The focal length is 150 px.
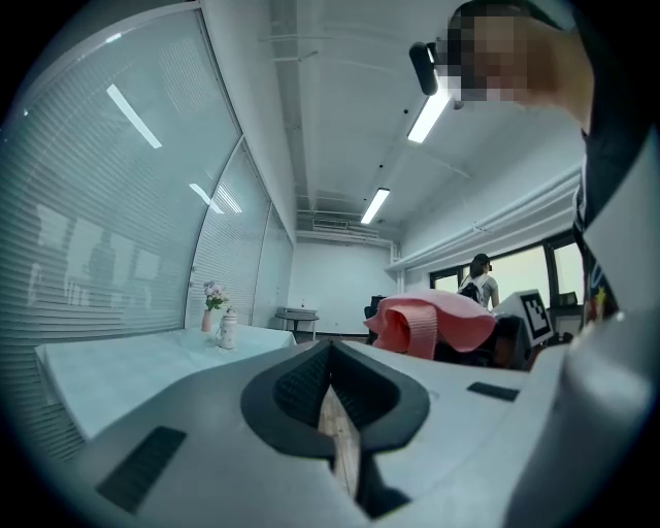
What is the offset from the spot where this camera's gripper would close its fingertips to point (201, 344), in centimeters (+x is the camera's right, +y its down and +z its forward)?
(-61.2, 33.4, 46.0)

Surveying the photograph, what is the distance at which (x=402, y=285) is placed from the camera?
3.990m

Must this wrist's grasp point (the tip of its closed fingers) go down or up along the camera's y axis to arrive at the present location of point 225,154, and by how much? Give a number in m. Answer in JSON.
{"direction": "up", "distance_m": 0.894}

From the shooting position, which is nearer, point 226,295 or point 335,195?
point 226,295

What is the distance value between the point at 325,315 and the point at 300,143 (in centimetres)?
376.5

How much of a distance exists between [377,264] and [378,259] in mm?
162

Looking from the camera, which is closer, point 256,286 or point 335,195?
point 256,286

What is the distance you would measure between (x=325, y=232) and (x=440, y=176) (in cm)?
287.8

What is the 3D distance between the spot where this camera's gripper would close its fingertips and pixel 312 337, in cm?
380.2

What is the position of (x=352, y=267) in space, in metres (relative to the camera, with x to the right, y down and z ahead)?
(0.662, 0.100, 4.264)

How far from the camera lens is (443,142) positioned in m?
1.622

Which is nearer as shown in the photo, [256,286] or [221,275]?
[221,275]

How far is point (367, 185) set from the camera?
2985 millimetres

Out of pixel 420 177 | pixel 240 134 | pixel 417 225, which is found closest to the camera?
pixel 240 134

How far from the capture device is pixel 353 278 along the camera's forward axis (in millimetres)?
4194

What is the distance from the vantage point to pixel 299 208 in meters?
3.962

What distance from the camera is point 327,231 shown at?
4037 mm

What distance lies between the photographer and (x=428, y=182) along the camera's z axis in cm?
245.6

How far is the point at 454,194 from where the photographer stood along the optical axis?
2.255m

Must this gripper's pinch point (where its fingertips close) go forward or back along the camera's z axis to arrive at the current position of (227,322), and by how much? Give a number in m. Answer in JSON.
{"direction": "forward", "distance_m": 0.518}

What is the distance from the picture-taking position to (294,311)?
11.295 feet

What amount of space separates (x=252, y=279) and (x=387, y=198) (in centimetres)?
305.8

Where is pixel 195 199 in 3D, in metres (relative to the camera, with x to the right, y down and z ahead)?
(-0.817, -0.398, 0.744)

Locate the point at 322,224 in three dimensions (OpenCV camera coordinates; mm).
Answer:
(-155, -1026, 3928)

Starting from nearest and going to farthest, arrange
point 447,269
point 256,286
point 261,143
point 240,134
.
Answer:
point 240,134 → point 261,143 → point 256,286 → point 447,269

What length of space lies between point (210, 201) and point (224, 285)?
26.82 inches

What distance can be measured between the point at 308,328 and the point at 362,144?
4.080 meters
